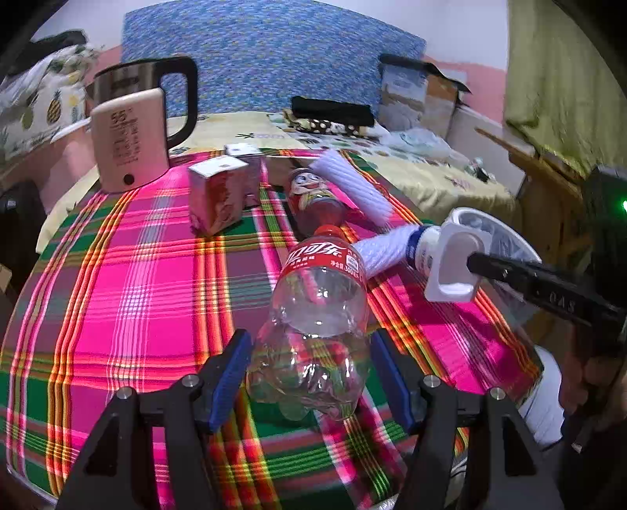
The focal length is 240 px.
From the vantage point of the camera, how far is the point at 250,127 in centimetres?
96.8

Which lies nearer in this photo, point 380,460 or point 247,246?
point 380,460

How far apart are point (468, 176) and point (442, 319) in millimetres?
1144

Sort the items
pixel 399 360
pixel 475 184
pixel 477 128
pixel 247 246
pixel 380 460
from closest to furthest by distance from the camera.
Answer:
pixel 399 360 < pixel 380 460 < pixel 247 246 < pixel 477 128 < pixel 475 184

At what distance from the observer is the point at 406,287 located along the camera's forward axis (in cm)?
22.1

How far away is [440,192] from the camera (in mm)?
711

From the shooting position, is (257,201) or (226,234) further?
(257,201)

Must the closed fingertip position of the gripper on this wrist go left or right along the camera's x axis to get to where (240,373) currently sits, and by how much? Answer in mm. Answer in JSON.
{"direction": "left", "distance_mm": 29}

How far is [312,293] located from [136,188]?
1.200 ft

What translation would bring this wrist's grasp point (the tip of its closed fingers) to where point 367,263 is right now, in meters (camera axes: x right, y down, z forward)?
(0.049, -0.041, 0.069)

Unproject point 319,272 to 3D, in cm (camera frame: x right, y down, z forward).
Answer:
(0.5, 0.1, 12.8)

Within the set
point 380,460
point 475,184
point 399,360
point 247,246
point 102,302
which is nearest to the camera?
point 399,360

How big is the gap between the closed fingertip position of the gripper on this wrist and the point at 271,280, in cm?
8.6

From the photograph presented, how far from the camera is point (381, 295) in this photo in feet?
0.69

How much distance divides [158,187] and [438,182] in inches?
33.94

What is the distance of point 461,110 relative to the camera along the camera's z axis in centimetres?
104.0

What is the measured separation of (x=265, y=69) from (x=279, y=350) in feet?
4.88

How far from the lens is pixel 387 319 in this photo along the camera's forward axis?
0.19m

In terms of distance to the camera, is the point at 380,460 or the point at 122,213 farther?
the point at 122,213

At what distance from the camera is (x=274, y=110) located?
119.4 cm

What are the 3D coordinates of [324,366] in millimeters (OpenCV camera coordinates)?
(6, 40, 98)

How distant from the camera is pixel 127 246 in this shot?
20.7 centimetres

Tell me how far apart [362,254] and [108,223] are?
309 mm

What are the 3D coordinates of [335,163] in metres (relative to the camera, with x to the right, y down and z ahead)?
(0.029, -0.123, 0.256)

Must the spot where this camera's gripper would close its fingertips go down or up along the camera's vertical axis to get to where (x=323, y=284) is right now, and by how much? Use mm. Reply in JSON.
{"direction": "up", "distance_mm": 28}

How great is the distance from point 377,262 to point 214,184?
0.16m

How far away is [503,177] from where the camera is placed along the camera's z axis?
94.9cm
